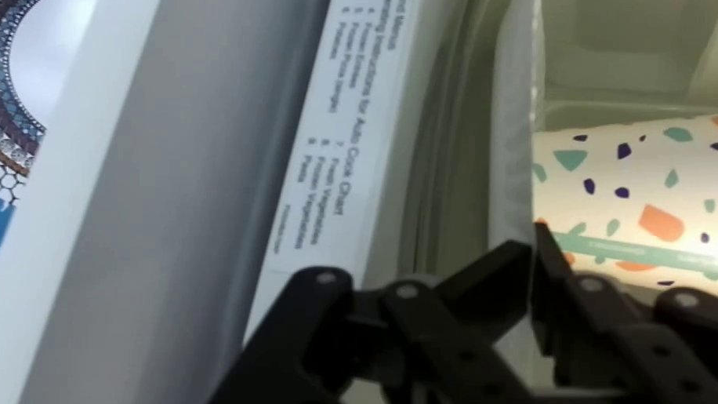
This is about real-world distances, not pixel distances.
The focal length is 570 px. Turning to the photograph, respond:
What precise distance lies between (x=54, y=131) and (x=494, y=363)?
0.110 meters

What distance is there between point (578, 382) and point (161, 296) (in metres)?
0.103

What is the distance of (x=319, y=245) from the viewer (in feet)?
0.517

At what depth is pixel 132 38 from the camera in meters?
0.140

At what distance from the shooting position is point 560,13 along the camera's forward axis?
0.373 m

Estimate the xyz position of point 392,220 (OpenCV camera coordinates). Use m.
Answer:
(0.010, 0.005, 0.167)

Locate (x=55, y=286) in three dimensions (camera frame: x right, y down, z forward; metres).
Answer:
(-0.062, 0.017, 0.125)

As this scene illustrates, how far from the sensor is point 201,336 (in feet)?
0.553

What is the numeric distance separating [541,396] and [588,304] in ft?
0.121

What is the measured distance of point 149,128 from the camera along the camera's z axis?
143 millimetres

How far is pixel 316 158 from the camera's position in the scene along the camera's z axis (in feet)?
0.546

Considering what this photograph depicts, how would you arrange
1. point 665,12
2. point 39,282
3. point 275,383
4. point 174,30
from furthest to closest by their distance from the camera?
point 665,12, point 174,30, point 39,282, point 275,383

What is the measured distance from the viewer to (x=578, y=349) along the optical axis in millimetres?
116

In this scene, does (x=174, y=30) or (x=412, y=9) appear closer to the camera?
(x=174, y=30)

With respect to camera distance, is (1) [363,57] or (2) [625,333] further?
(1) [363,57]

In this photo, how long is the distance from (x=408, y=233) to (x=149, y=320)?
3.05 inches

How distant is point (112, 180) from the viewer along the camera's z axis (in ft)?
0.441
